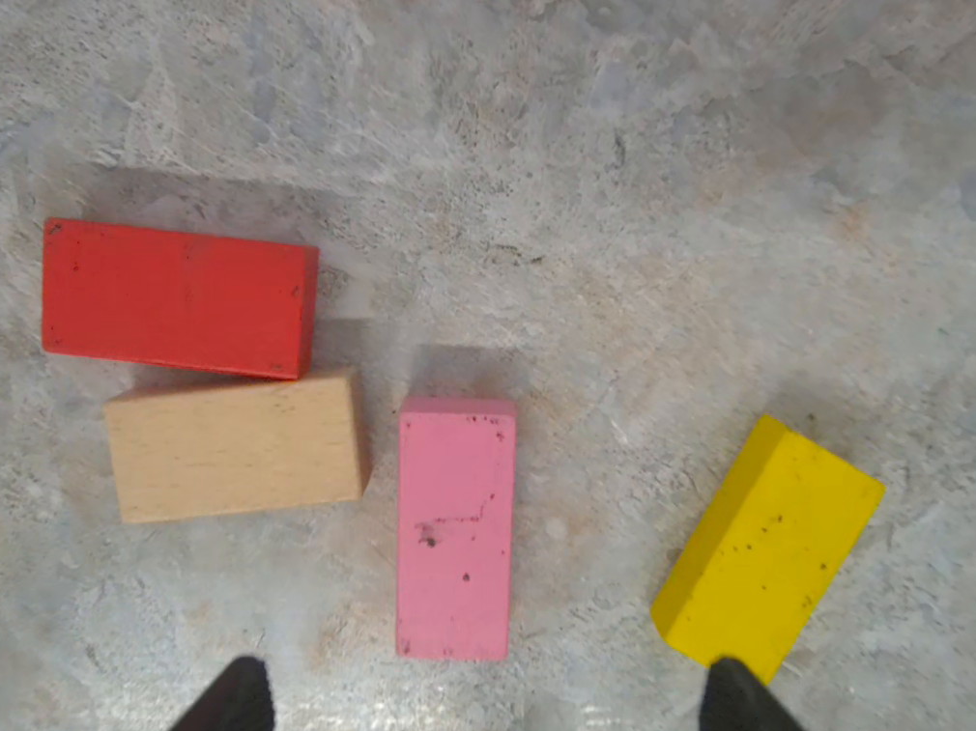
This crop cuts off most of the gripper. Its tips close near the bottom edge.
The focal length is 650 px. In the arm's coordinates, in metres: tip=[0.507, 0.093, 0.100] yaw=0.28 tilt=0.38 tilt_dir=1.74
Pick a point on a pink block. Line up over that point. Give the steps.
Pink block: at (452, 435)
Spot straight below the gripper: (486, 518)
Error right in the image ≈ -0.009 m
Error up in the image ≈ 0.020 m
Image right, in the arm's axes = (cos(yaw), sin(yaw)) = (cos(0.28), sin(0.28)) = (0.961, 0.276)
Image up, in the arm's axes = (-sin(yaw), cos(yaw)) = (-0.276, 0.961)
Move = error right · image right + error up · image up = -0.009 · (0.961, 0.276) + 0.020 · (-0.276, 0.961) = (-0.014, 0.017) m
New position = tip + move = (0.507, 0.093) + (-0.014, 0.017) = (0.493, 0.110) m
Distance to move = √((-0.014)² + 0.017²) = 0.022 m
Already lined up (within 0.02 m)? 0.022 ≥ 0.02, so no
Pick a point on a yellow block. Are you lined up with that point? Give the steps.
Yellow block: at (788, 515)
Spot straight below the gripper: (486, 518)
Error right in the image ≈ 0.076 m
Error up in the image ≈ 0.000 m
Image right, in the arm's axes = (cos(yaw), sin(yaw)) = (cos(0.28), sin(0.28)) = (0.961, 0.276)
Image up, in the arm's axes = (-sin(yaw), cos(yaw)) = (-0.276, 0.961)
Move = error right · image right + error up · image up = 0.076 · (0.961, 0.276) + 0.000 · (-0.276, 0.961) = (0.073, 0.021) m
New position = tip + move = (0.507, 0.093) + (0.073, 0.021) = (0.580, 0.114) m
Distance to move = √(0.073² + 0.021²) = 0.076 m
Lined up (within 0.02 m)? 0.076 ≥ 0.02, so no
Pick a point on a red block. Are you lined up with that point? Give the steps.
Red block: at (157, 297)
Spot straight below the gripper: (486, 518)
Error right in the image ≈ -0.078 m
Error up in the image ≈ 0.052 m
Image right, in the arm's axes = (cos(yaw), sin(yaw)) = (cos(0.28), sin(0.28)) = (0.961, 0.276)
Image up, in the arm's axes = (-sin(yaw), cos(yaw)) = (-0.276, 0.961)
Move = error right · image right + error up · image up = -0.078 · (0.961, 0.276) + 0.052 · (-0.276, 0.961) = (-0.089, 0.028) m
New position = tip + move = (0.507, 0.093) + (-0.089, 0.028) = (0.418, 0.121) m
Distance to move = √((-0.089)² + 0.028²) = 0.093 m
Lined up (within 0.02 m)? 0.093 ≥ 0.02, so no
